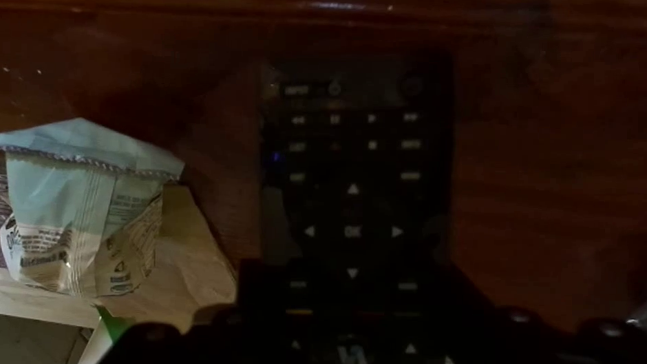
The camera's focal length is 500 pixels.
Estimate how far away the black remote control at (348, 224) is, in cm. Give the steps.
Physical size: about 5.7 cm
Edges: (262, 223), (447, 226)
Size in pixels = sqrt((447 - 262)^2 + (226 - 223)^2) = 185 px
Depth = focal length * physical size / size in pixels = 500 * 5.7 / 185 = 15.4 cm
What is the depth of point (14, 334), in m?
1.813
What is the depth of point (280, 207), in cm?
16.0
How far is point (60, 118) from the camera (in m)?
0.260
